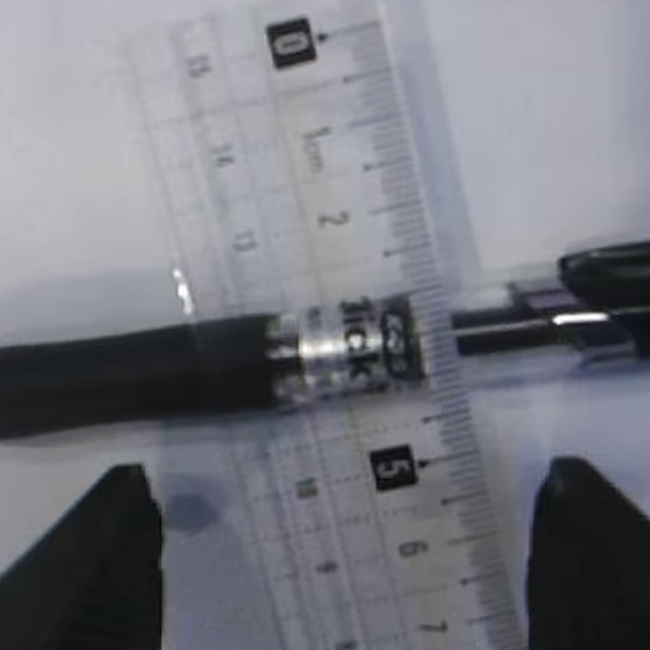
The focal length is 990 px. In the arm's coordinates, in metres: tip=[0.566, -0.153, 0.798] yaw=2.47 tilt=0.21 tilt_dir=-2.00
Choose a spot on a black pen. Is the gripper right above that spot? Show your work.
Black pen: pixel (364, 344)
Going straight down, the gripper lands at: (336, 489)
Gap right in the picture: about 0.003 m
Gap up in the picture: about 0.019 m
Picture right, in the arm's axes = (cos(yaw), sin(yaw)) = (cos(2.47), sin(2.47)) = (-0.783, 0.622)
Picture up, in the arm's axes = (-sin(yaw), cos(yaw)) = (-0.622, -0.783)
Move = gap right * picture right + gap up * picture up = 0.003 * (-0.783, 0.622) + 0.019 * (-0.622, -0.783) = (-0.014, -0.013) m
Target = tip + move = (0.566, -0.153) + (-0.014, -0.013) = (0.552, -0.166) m
Length of the move = sqrt((-0.014)^2 + (-0.013)^2) = 0.019 m
Lined up (within 0.02 m)? 0.019 < 0.02, so yes
